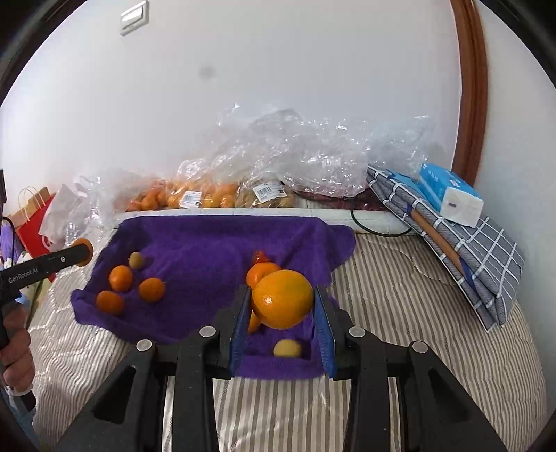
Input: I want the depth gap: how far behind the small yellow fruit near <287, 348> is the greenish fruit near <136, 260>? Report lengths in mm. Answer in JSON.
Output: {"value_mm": 102}
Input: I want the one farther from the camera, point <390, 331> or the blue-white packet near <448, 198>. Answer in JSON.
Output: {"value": "blue-white packet near <448, 198>"}
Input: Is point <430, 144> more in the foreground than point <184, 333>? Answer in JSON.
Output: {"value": false}
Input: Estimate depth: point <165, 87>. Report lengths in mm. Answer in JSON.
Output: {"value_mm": 343}
